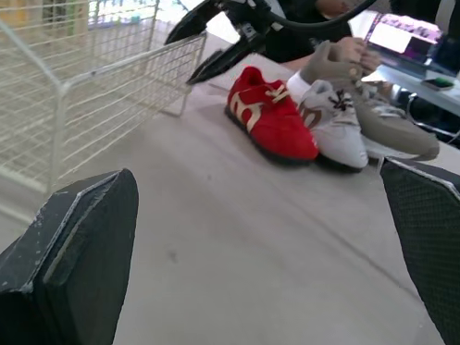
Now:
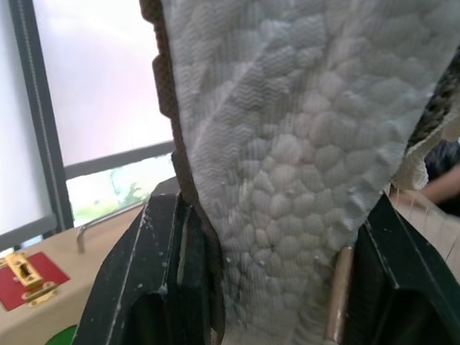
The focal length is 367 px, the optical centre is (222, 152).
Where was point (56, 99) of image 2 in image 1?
out of view
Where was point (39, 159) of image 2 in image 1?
out of view
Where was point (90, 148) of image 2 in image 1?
out of view
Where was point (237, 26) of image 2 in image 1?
out of view
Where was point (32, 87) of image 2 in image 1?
out of view
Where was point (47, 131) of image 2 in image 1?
out of view
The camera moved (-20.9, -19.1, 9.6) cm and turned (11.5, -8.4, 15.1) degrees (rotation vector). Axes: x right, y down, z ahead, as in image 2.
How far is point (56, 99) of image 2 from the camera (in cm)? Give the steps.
Match in image 1: out of view, so can't triangulate
Depth by eye ≈ 69.9 cm
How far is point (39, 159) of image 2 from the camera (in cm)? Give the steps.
Match in image 1: out of view, so can't triangulate
Depth by eye ≈ 70.3 cm
